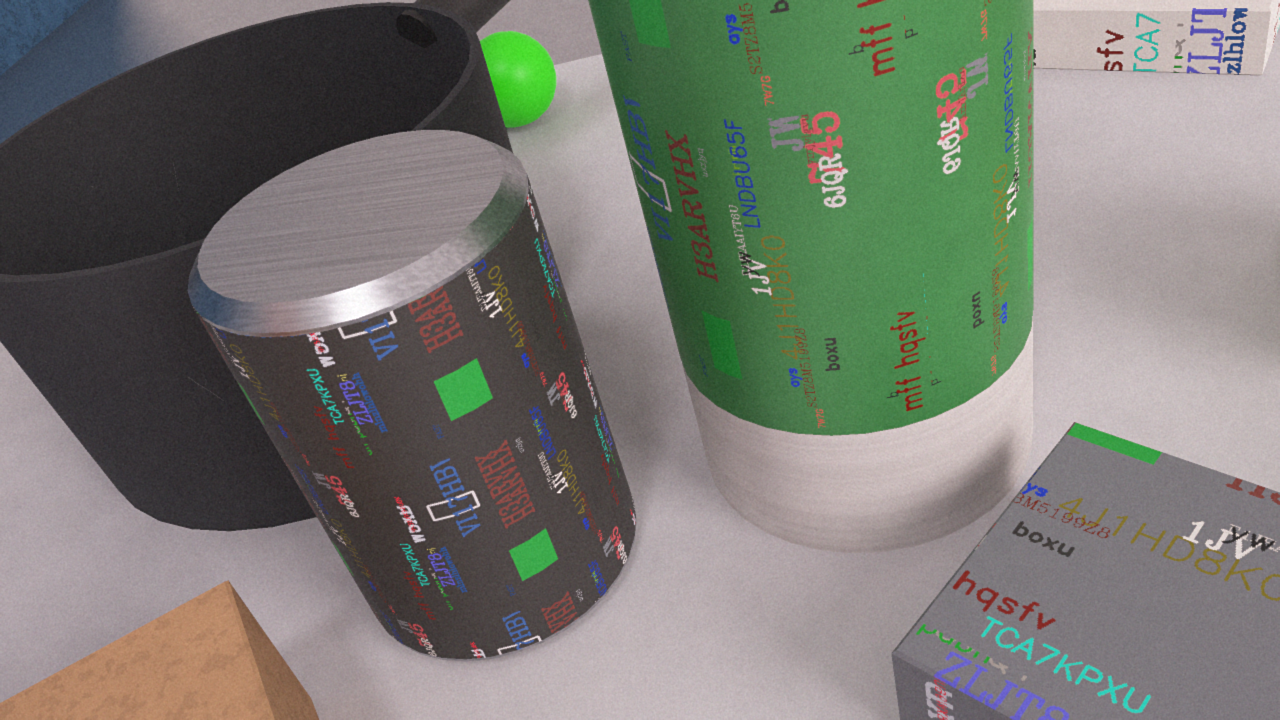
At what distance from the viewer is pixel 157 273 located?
26.3cm

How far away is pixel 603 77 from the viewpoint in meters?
0.528

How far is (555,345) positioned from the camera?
232 millimetres

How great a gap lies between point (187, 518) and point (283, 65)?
176 mm

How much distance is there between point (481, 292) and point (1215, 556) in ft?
0.494

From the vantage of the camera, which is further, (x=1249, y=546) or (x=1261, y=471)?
(x=1261, y=471)

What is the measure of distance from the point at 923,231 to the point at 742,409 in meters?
0.063

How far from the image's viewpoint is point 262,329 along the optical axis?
0.201 m

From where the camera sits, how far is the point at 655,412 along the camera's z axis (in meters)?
0.323

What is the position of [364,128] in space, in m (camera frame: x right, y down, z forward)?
(-0.107, -0.090, 0.417)

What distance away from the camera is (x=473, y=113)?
0.309 metres

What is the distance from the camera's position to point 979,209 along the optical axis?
21.3 cm

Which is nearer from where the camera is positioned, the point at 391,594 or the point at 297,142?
the point at 391,594

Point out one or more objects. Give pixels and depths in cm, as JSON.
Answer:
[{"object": "can", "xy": [425, 386], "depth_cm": 21.0}]

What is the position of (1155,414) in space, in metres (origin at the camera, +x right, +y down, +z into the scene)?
(0.133, 0.014, 0.278)

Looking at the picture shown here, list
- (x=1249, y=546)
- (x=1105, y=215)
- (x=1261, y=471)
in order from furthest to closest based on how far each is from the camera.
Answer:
1. (x=1105, y=215)
2. (x=1261, y=471)
3. (x=1249, y=546)

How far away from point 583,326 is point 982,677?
20.0 centimetres

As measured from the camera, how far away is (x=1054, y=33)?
0.423 m
